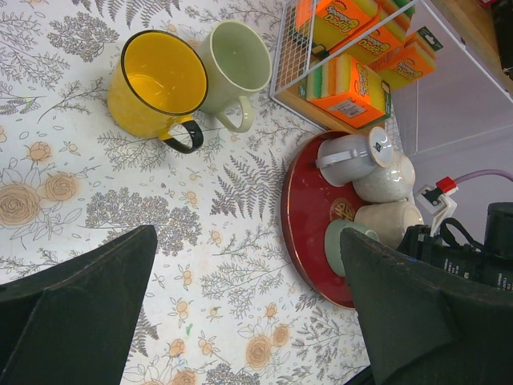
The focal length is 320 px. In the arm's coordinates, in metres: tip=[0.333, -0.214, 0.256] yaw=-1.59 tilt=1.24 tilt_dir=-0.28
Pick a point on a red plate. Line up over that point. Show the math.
Red plate: pixel (313, 202)
Where the gripper would land: (116, 259)
Error right in the image ≈ 0.291 m
Error up in the image ≈ 0.105 m
Image right, in the arm's axes = (cos(yaw), sin(yaw)) = (cos(-1.59), sin(-1.59)) = (-0.019, -1.000)
Image up, in the arm's axes = (-sin(yaw), cos(yaw)) = (1.000, -0.019)
Move = error right × image right + error up × image up = 0.291 × (-0.019, -1.000) + 0.105 × (1.000, -0.019) = (0.099, -0.293) m
New position = tip + move = (0.333, -0.214) + (0.099, -0.293) = (0.432, -0.507) m
Distance to move = √(0.099² + (-0.293)²) = 0.309 m
Already lined up (within 0.02 m)? 0.309 ≥ 0.02, so no
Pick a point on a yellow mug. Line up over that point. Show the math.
Yellow mug: pixel (159, 84)
Where the gripper would land: (116, 259)
Error right in the image ≈ 0.017 m
Error up in the image ≈ 0.202 m
Image right, in the arm's axes = (cos(yaw), sin(yaw)) = (cos(-1.59), sin(-1.59)) = (-0.019, -1.000)
Image up, in the arm's axes = (-sin(yaw), cos(yaw)) = (1.000, -0.019)
Move = error right × image right + error up × image up = 0.017 × (-0.019, -1.000) + 0.202 × (1.000, -0.019) = (0.202, -0.021) m
New position = tip + move = (0.333, -0.214) + (0.202, -0.021) = (0.535, -0.235) m
Distance to move = √(0.202² + (-0.021)²) = 0.203 m
Already lined up (within 0.02 m)? 0.203 ≥ 0.02, so no
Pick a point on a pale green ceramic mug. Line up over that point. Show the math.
Pale green ceramic mug: pixel (234, 54)
Where the gripper would land: (116, 259)
Error right in the image ≈ 0.095 m
Error up in the image ≈ 0.257 m
Image right, in the arm's axes = (cos(yaw), sin(yaw)) = (cos(-1.59), sin(-1.59)) = (-0.019, -1.000)
Image up, in the arm's axes = (-sin(yaw), cos(yaw)) = (1.000, -0.019)
Move = error right × image right + error up × image up = 0.095 × (-0.019, -1.000) + 0.257 × (1.000, -0.019) = (0.255, -0.100) m
New position = tip + move = (0.333, -0.214) + (0.255, -0.100) = (0.588, -0.314) m
Distance to move = √(0.255² + (-0.100)²) = 0.274 m
Already lined up (within 0.02 m)? 0.274 ≥ 0.02, so no
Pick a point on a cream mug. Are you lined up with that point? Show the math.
Cream mug: pixel (387, 184)
Where the gripper would land: (116, 259)
Error right in the image ≈ 0.393 m
Error up in the image ≈ 0.136 m
Image right, in the arm's axes = (cos(yaw), sin(yaw)) = (cos(-1.59), sin(-1.59)) = (-0.019, -1.000)
Image up, in the arm's axes = (-sin(yaw), cos(yaw)) = (1.000, -0.019)
Move = error right × image right + error up × image up = 0.393 × (-0.019, -1.000) + 0.136 × (1.000, -0.019) = (0.129, -0.396) m
New position = tip + move = (0.333, -0.214) + (0.129, -0.396) = (0.462, -0.610) m
Distance to move = √(0.129² + (-0.396)²) = 0.416 m
Lined up (within 0.02 m)? 0.416 ≥ 0.02, so no
